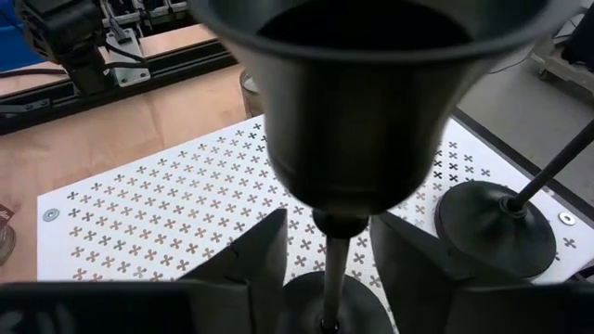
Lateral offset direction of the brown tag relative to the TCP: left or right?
Left, judging by the image.
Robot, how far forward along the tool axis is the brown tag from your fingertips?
18.3 cm or so.
